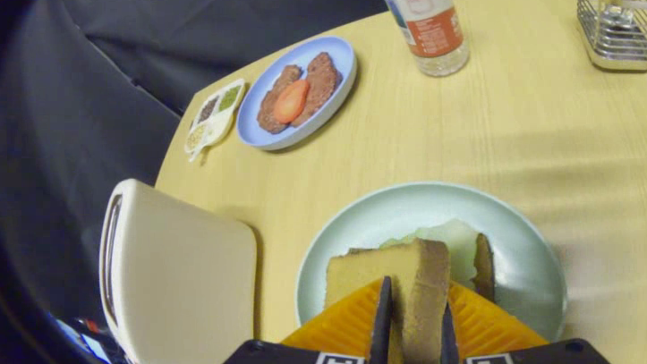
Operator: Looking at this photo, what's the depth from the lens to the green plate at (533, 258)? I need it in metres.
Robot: 0.146 metres
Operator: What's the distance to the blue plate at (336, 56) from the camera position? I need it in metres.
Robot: 0.381 metres
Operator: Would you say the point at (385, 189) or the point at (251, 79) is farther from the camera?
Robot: the point at (251, 79)
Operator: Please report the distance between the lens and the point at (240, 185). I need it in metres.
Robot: 0.401 metres
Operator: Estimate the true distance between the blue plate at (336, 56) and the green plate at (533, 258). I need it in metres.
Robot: 0.377 metres
